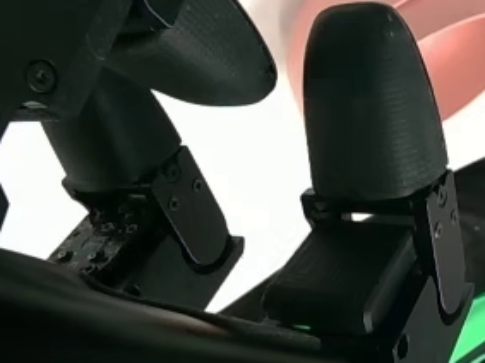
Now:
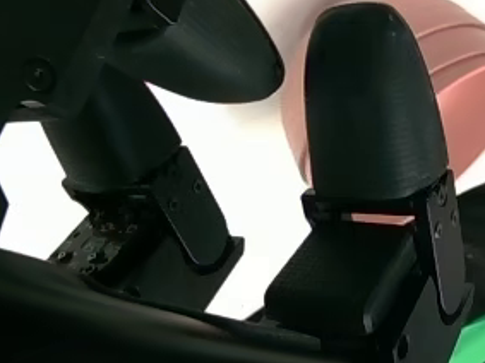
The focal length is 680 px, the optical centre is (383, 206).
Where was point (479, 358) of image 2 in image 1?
out of view
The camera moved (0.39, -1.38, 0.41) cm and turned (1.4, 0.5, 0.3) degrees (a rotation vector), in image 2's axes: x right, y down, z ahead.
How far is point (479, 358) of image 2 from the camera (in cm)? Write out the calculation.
Match in image 1: out of view, so can't triangulate
Depth: about 99.1 cm
